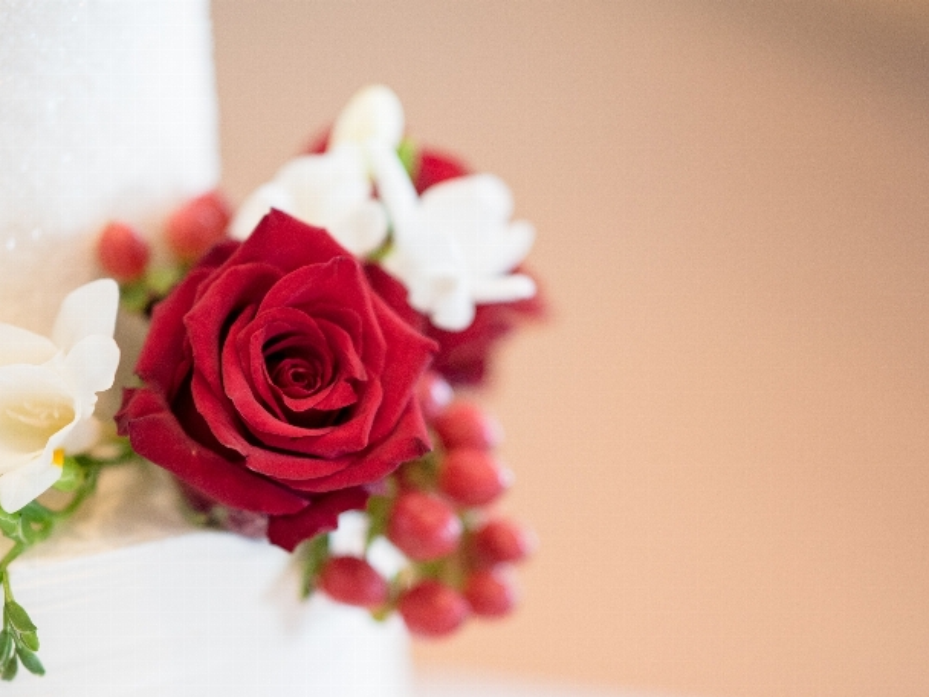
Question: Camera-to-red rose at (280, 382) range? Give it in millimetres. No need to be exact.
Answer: 274 mm, roughly.

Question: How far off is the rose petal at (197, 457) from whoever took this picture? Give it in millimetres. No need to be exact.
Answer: I'd estimate 273 mm.

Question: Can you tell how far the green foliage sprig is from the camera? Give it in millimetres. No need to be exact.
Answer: Approximately 275 mm.

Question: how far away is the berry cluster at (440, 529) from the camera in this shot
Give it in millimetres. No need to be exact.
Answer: I'd estimate 307 mm.

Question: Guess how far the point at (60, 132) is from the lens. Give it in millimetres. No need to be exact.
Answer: The depth is 296 mm.

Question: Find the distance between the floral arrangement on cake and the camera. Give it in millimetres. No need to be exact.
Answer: 274 mm or so.

